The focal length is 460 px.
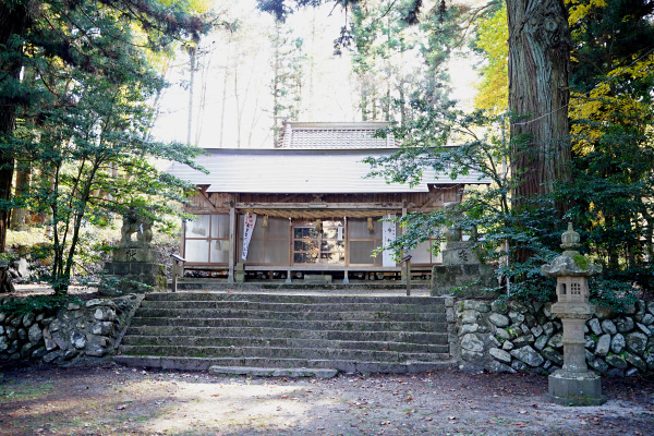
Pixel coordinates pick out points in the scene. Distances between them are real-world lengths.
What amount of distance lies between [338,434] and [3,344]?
6277 millimetres

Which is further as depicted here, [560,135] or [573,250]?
[560,135]

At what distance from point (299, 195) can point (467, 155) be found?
8203 millimetres

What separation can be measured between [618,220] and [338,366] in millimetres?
4622

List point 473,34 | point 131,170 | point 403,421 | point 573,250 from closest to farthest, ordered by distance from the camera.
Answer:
point 403,421, point 573,250, point 131,170, point 473,34

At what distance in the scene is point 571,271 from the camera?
5621 millimetres

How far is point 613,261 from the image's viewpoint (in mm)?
7121

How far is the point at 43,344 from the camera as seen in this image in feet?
25.1

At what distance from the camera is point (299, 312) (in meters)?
8.52

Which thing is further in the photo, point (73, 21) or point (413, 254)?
point (413, 254)

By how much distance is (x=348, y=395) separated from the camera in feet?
18.9

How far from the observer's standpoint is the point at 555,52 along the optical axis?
24.7 feet

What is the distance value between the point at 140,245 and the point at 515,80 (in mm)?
7646

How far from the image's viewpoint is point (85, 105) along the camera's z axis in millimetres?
7789

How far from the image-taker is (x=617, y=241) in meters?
6.66

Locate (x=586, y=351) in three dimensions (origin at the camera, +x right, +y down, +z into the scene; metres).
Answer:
(3.74, 1.92, 6.68)

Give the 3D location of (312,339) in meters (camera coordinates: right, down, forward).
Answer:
(-0.24, 2.02, 7.73)

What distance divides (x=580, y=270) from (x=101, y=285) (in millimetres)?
7288

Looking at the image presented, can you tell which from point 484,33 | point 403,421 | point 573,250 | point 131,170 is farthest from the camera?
point 484,33

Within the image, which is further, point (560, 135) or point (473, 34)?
point (473, 34)

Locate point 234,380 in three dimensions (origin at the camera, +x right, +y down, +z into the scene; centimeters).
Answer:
(-131, 232, 660)

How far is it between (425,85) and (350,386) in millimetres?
18539

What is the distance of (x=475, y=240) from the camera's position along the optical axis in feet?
26.7
